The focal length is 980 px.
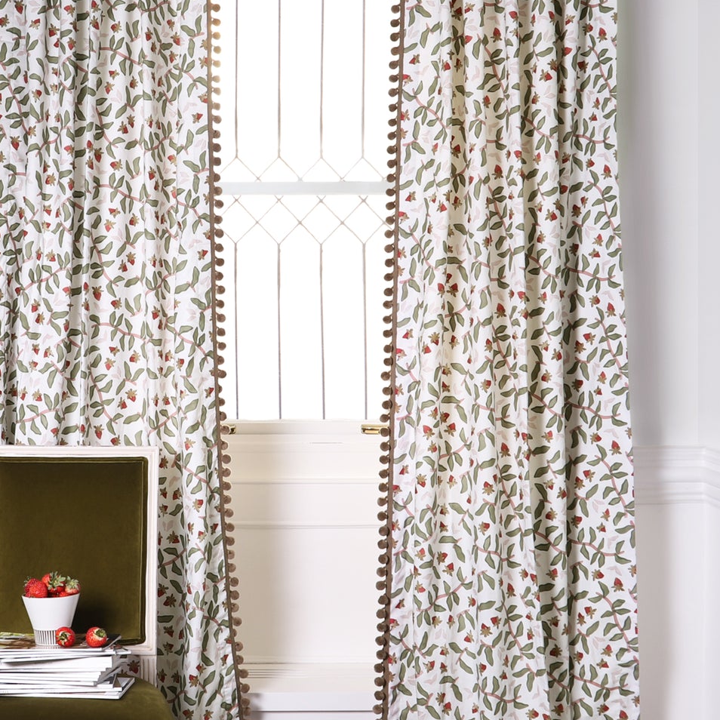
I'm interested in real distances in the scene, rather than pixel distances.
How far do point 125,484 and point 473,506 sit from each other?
84 cm

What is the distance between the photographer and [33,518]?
2263 millimetres

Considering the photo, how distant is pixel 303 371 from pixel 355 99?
799mm

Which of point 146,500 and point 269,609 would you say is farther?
point 269,609

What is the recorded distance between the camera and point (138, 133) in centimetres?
241

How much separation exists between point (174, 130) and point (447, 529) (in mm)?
1222

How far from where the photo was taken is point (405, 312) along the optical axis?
8.01 feet

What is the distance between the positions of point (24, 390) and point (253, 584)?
844 mm

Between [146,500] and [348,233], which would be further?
[348,233]

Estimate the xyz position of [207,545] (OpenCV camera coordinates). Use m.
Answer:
(-0.38, 0.46, 2.42)

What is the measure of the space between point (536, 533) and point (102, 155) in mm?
1453

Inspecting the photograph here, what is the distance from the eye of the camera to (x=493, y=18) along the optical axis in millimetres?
2472

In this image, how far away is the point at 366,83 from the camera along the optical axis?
2789 mm

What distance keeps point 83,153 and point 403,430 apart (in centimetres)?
106

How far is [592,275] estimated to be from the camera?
8.08 feet

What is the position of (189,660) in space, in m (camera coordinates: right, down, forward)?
(-0.42, 0.74, 2.43)

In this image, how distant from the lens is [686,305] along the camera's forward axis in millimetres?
2632

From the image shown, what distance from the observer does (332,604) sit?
2.76 meters

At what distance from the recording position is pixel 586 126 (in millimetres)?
2464

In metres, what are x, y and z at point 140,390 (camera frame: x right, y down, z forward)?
(-0.55, 0.08, 2.44)
